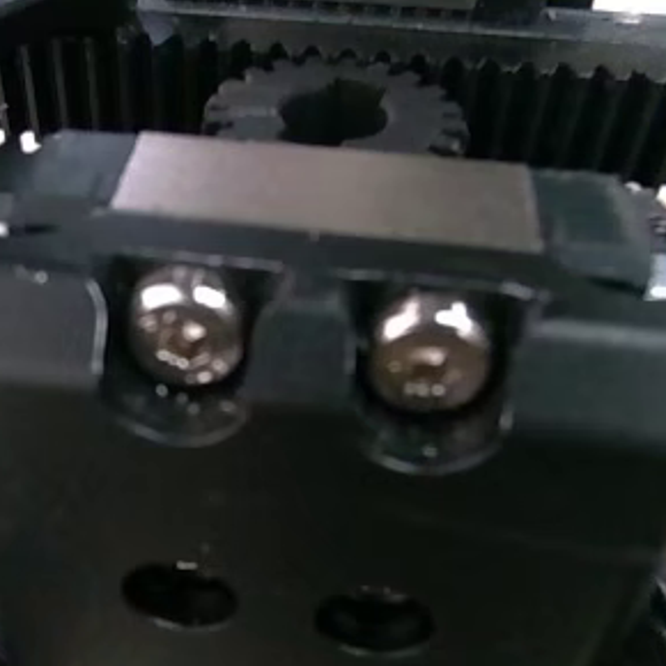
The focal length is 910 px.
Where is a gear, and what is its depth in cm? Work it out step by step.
Location: (318, 102)
Edge pixels: (214, 95), (462, 114)
Size in pixels = √((462 − 214)² + (114 − 95)²) = 249 px
Real size ≈ 1.5 cm
Depth = focal length × real size ÷ size in pixels = 910 × 1.5 ÷ 249 = 5.5 cm
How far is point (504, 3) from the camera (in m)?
0.063
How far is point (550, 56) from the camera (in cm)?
6.1
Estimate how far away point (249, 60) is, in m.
0.063
